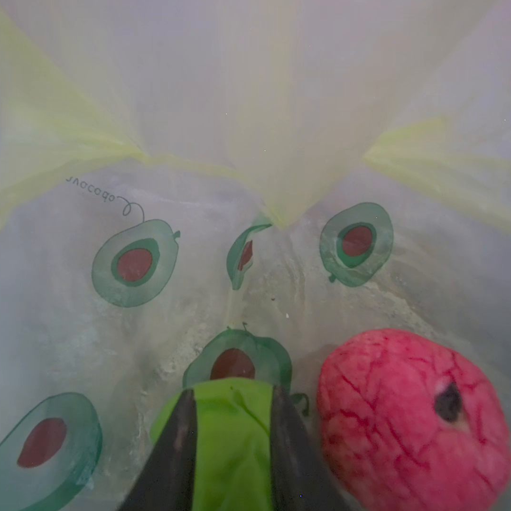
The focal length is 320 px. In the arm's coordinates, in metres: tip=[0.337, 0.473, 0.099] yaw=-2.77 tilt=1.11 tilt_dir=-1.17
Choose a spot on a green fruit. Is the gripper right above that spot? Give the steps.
Green fruit: pixel (227, 448)
Where the gripper would land: (227, 404)
Offset right in the picture ≈ 0.000 m
Offset up in the picture ≈ -0.011 m
Picture right, in the arm's axes = (cos(yaw), sin(yaw)) = (cos(-2.77), sin(-2.77)) = (-0.932, -0.363)
Picture up, in the arm's axes = (-sin(yaw), cos(yaw)) = (0.363, -0.932)
Move = offset right × picture right + offset up × picture up = 0.000 × (-0.932, -0.363) + (-0.011) × (0.363, -0.932) = (-0.004, 0.010) m
Goal = tip + move = (0.337, 0.473) + (-0.004, 0.010) = (0.333, 0.483) m
Length of the move = √((-0.004)² + 0.010²) = 0.011 m
Lined up (within 0.02 m)? 0.011 < 0.02, so yes
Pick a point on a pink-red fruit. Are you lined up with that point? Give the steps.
Pink-red fruit: pixel (414, 418)
Where the gripper would land: (227, 404)
Offset right in the picture ≈ 0.067 m
Offset up in the picture ≈ -0.001 m
Picture right, in the arm's axes = (cos(yaw), sin(yaw)) = (cos(-2.77), sin(-2.77)) = (-0.932, -0.363)
Picture up, in the arm's axes = (-sin(yaw), cos(yaw)) = (0.363, -0.932)
Move = offset right × picture right + offset up × picture up = 0.067 × (-0.932, -0.363) + (-0.001) × (0.363, -0.932) = (-0.063, -0.023) m
Goal = tip + move = (0.337, 0.473) + (-0.063, -0.023) = (0.274, 0.450) m
Length of the move = √((-0.063)² + (-0.023)²) = 0.067 m
Lined up (within 0.02 m)? 0.067 ≥ 0.02, so no
